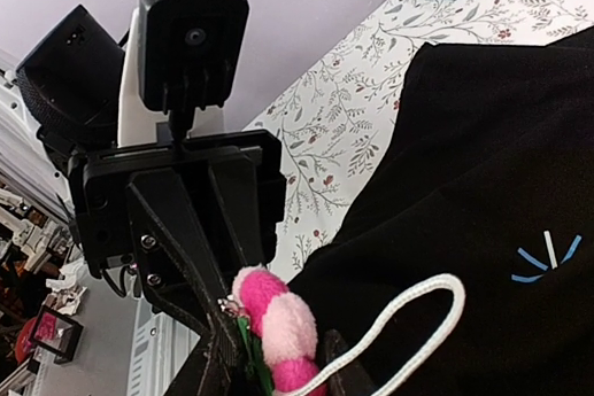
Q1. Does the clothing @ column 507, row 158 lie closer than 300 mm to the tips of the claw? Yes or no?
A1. yes

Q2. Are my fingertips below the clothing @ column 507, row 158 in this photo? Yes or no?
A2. yes

